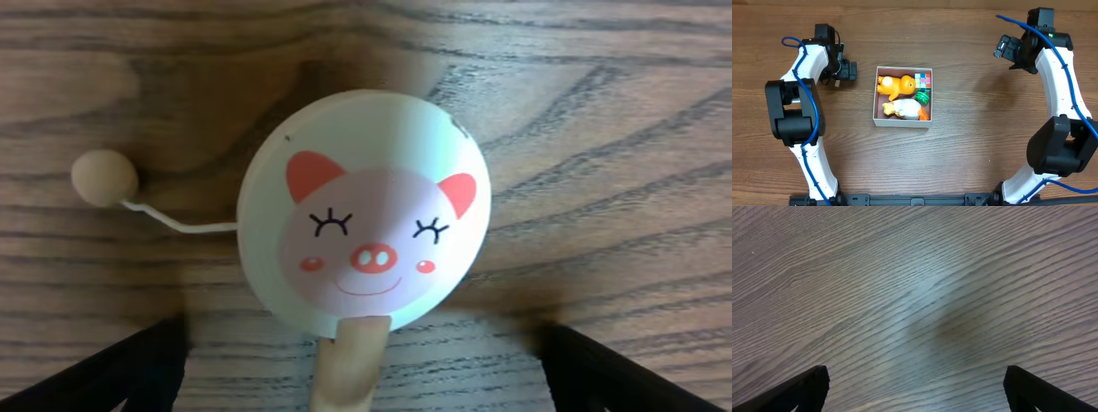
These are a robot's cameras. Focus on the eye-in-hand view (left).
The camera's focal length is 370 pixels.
Determine whether the pale bead @ [103, 179] is wider than 3 centimeters.
a) No
b) Yes
=> a) No
How far is the wooden handle @ [346, 372] from where the picture was taken?
a) 19.9 centimeters
b) 12.6 centimeters
c) 5.1 centimeters
d) 8.0 centimeters
=> d) 8.0 centimeters
How far from the round pig-faced rattle drum @ [366, 212] is the pale bead @ [103, 179]?
a) 9.7 centimeters
b) 6.0 centimeters
=> b) 6.0 centimeters
